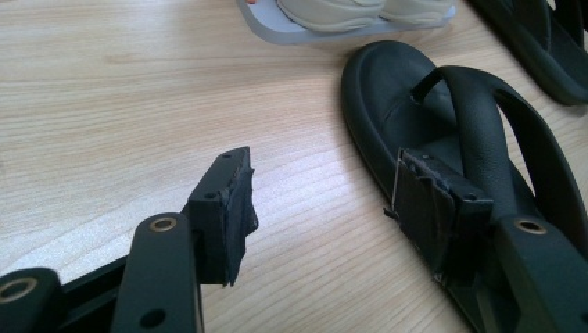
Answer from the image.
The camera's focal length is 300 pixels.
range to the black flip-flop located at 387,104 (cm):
21.9
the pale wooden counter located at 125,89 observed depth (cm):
17.6
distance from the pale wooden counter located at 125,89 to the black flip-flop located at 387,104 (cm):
17.3
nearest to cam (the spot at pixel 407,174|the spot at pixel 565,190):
spot at pixel 407,174
